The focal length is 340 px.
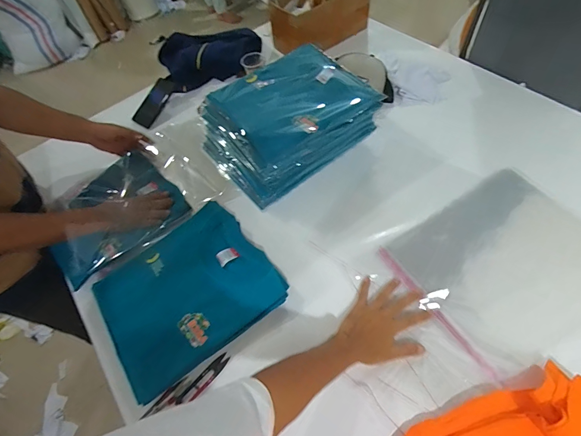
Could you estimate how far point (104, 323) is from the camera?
0.66 m

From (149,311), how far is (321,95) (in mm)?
600

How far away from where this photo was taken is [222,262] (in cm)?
71.4

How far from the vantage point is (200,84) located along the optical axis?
3.549ft

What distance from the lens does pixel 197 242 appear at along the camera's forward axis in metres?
0.74

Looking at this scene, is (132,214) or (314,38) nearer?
(132,214)

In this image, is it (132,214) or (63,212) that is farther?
(132,214)

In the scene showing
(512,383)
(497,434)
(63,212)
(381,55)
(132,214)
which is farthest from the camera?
(381,55)

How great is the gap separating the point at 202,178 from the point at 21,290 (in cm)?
53.1

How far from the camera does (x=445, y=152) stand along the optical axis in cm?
87.3

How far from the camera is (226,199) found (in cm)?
80.9

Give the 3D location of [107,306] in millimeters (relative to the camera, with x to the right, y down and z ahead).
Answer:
(-379, 183, 684)

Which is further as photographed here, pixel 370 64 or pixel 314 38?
pixel 314 38

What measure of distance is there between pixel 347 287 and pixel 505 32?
2.532 feet

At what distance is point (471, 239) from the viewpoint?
72.5cm

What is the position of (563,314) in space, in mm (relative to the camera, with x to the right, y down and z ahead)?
(495, 176, 637)

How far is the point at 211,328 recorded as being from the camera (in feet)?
2.13

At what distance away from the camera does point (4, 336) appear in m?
1.65

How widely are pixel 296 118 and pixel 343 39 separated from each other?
0.57 meters

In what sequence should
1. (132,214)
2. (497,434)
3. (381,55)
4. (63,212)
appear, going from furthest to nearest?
(381,55)
(132,214)
(63,212)
(497,434)

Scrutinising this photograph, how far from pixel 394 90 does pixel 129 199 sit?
2.539 feet

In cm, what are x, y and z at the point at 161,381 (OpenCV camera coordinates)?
(-23.1, 29.3, 59.8)

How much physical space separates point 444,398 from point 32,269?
0.92 m
